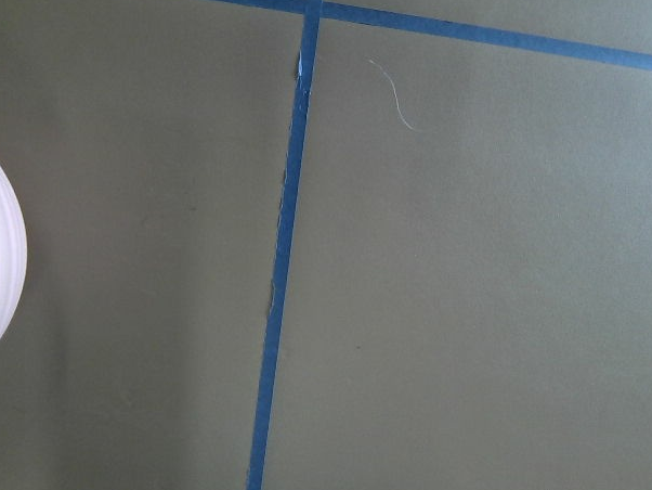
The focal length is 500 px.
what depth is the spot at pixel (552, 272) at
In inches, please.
14.1 in.
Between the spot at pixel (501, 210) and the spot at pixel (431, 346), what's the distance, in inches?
4.2 in.
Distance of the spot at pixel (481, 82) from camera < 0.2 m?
No.
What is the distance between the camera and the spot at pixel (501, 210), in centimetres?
34.9 cm.
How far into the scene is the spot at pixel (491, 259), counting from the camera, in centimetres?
35.2 cm.
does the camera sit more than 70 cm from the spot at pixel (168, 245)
No.
